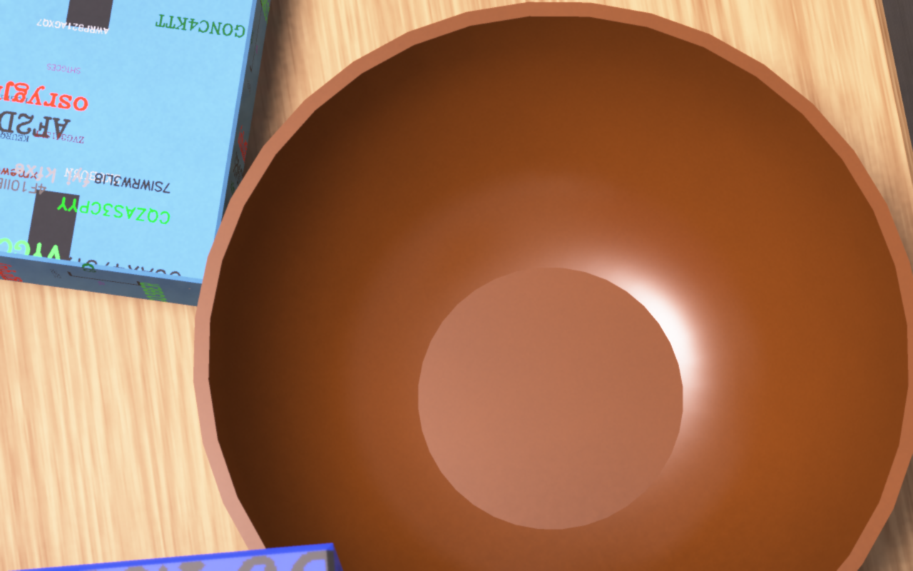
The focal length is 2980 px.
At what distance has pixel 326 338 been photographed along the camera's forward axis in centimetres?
62.7

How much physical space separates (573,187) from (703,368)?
48mm

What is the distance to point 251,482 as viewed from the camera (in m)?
0.593

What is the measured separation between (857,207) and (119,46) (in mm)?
158

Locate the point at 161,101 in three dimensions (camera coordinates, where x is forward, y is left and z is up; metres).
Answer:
(0.624, 0.062, 0.038)

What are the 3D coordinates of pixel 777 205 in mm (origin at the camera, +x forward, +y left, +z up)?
(618, -67, 17)

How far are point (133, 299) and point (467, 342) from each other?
7.3cm

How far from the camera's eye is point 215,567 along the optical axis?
0.343 metres

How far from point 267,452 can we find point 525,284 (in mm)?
72

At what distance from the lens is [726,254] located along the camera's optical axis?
0.632m

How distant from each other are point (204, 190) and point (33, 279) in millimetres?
46

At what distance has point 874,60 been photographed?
0.654 m

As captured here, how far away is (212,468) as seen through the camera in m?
0.579

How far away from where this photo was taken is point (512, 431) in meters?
0.634

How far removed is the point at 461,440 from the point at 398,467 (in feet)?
0.049

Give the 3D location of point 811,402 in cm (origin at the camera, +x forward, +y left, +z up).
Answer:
(61.8, -7.4, -2.4)

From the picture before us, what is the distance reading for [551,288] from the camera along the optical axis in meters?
0.640

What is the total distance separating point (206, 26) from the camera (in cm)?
62.7
